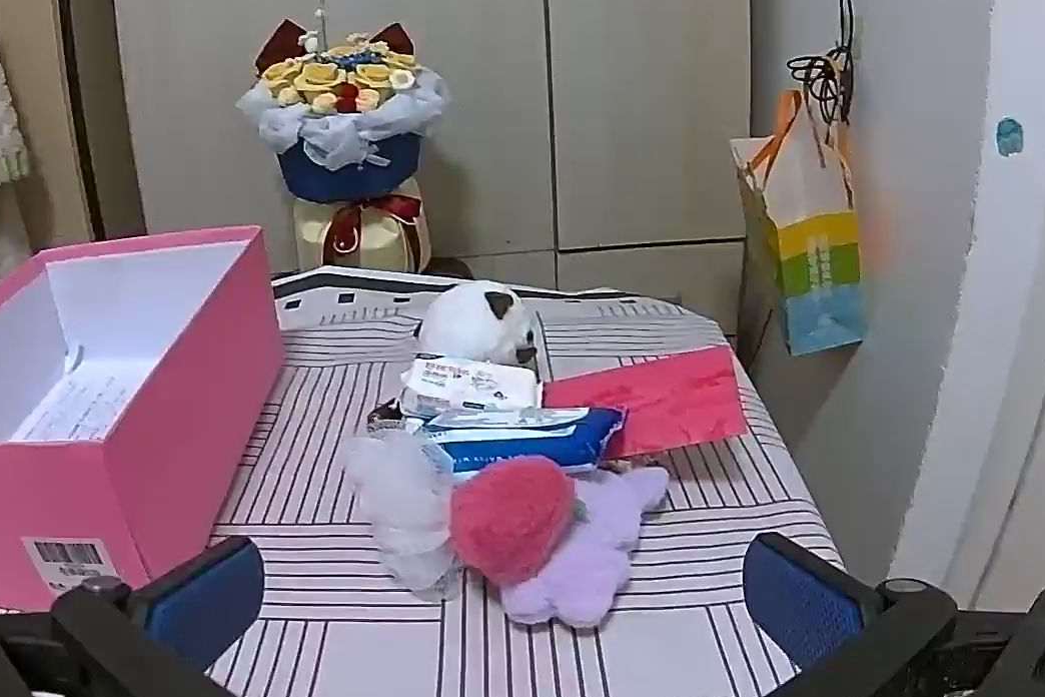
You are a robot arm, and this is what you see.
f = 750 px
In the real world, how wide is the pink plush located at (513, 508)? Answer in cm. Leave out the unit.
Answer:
5.0
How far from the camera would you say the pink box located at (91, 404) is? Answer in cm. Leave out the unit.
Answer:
52.0
